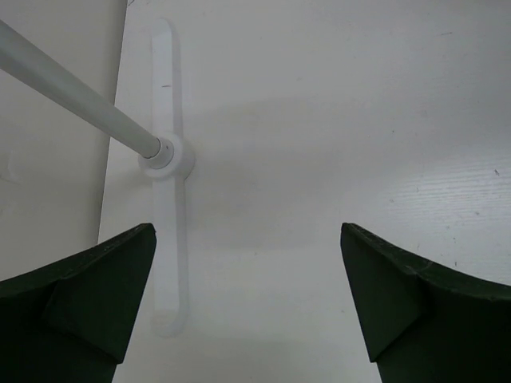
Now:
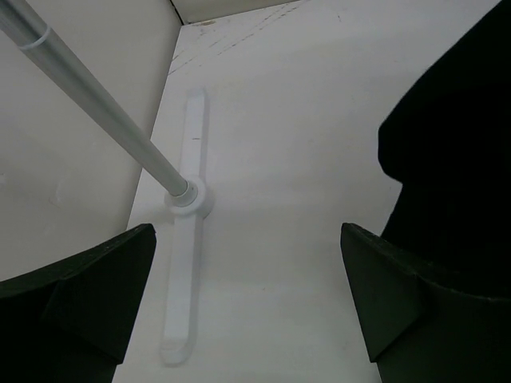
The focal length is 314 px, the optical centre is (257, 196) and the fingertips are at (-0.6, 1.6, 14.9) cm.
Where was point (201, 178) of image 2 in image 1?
[176, 133]
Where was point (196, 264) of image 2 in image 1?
[180, 230]
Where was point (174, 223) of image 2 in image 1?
[152, 187]
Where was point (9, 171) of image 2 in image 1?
out of view
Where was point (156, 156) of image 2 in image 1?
[121, 118]
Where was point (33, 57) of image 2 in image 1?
out of view
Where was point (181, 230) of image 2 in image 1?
[160, 195]
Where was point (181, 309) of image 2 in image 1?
[169, 280]
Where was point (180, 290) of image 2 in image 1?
[167, 259]
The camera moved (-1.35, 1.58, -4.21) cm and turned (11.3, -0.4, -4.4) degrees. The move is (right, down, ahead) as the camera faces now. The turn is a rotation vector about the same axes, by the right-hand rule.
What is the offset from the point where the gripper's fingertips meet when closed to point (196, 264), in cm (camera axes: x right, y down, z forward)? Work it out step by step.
Match in image 1: (180, 230)
Lens distortion: small
Without the rotation = (180, 230) rotated by (-11.3, 0.4, 4.4) degrees = (174, 288)
Disparity in y = 288 - 264 = 24 px
Pixels from centre = 288 - 196 = 92 px
Depth = (focal length × move down - pixels from centre × move ahead) / disparity = (314 × 1.58 - 92 × (-4.21)) / 24 = (496.12 - (-387.32)) / 24 = 883.44 / 24 = 36.8 cm
Right of the camera ≈ -7.3 cm
Down from the camera ≈ 8.1 cm
From the fingertips = (right, down, depth) - fingertips = (-7.3, 8.1, 36.8) - (-0.6, 1.6, 14.9) = (-6.7, 6.5, 21.9) cm
Between the fingers? no
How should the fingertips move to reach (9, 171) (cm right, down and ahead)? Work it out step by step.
Match in image 1: out of view, so can't triangulate
Estimated depth ≈ 28.9 cm
Right of the camera ≈ -23.2 cm
Down from the camera ≈ -2.3 cm
From the fingertips = (right, down, depth) - fingertips = (-23.2, -2.3, 28.9) - (-0.6, 1.6, 14.9) = (-22.6, -3.9, 14.0) cm
Between the fingers? no
